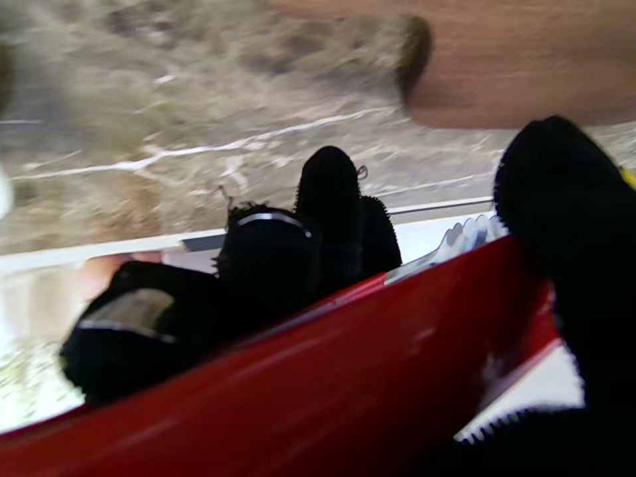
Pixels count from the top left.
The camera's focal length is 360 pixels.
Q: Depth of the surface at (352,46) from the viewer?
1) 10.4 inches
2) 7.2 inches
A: 2
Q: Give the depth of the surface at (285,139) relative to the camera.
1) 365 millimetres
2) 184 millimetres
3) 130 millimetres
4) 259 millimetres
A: 4
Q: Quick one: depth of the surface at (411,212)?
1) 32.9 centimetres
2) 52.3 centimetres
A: 2
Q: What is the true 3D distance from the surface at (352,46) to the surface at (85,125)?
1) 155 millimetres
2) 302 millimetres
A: 1
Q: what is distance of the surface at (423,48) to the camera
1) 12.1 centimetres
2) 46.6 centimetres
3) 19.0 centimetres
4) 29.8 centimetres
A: 3
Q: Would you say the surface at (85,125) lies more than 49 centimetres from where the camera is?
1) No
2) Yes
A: 1
